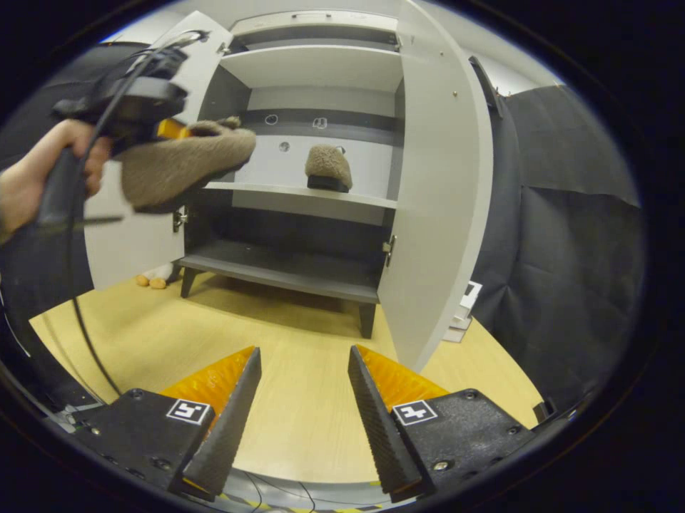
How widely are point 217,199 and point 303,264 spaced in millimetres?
335

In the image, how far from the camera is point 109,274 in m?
0.226

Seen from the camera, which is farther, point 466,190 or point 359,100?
point 359,100

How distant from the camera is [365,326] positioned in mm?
457

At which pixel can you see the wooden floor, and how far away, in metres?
(287, 342), 0.396 metres

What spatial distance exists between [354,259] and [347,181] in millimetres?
313

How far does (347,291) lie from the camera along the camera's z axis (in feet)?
1.343

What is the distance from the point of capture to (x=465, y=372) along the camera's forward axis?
362 millimetres

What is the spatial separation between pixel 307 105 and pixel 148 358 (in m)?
0.846

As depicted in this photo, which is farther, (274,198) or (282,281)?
(274,198)

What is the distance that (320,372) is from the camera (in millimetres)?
331

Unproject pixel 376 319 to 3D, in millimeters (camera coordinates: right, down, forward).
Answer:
(89, 177, 546)

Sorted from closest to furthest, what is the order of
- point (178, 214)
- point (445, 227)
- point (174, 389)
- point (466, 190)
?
point (174, 389) < point (466, 190) < point (445, 227) < point (178, 214)

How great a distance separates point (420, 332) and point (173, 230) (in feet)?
1.637

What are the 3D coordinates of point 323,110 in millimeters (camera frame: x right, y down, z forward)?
(-34, -519, 569)

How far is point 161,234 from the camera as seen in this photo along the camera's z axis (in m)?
0.352

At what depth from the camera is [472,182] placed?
0.153 meters

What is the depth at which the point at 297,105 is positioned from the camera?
56.6 centimetres
